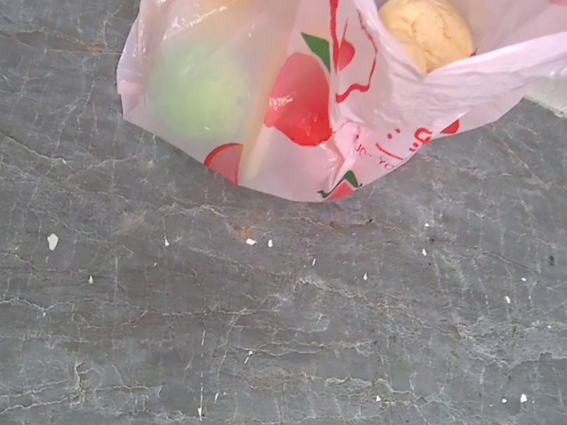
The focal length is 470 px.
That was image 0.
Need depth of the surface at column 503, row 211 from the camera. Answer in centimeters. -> Maybe 42 cm.
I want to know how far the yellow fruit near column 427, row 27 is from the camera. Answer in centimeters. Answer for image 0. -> 41 cm from the camera.
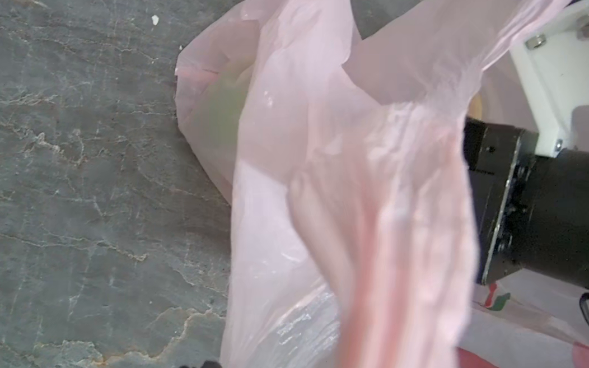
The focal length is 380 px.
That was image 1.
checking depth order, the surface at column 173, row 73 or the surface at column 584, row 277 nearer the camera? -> I'd say the surface at column 584, row 277.
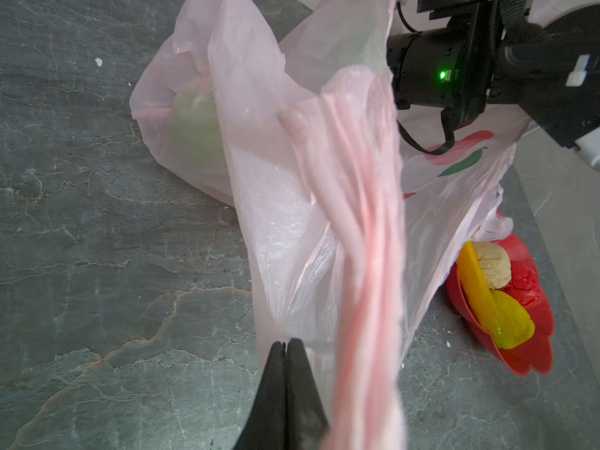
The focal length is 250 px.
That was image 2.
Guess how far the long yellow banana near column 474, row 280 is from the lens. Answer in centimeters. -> Maybe 37 cm.
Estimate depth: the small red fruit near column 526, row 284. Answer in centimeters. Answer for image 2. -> Approximately 41 cm.
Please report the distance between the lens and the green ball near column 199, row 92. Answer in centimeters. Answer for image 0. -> It's roughly 30 cm from the lens.
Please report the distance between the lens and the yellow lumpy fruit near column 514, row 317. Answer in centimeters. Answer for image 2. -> The yellow lumpy fruit near column 514, row 317 sits about 36 cm away.
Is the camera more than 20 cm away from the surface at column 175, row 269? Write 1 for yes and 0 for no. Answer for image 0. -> 1
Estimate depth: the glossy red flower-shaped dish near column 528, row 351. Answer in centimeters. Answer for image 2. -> Close to 39 cm.
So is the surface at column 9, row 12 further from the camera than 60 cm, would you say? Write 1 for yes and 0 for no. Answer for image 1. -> 0
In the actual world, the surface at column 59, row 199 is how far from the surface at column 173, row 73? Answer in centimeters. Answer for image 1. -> Somewhere around 14 cm.
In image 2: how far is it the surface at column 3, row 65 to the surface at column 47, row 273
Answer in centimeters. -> I get 18 cm.
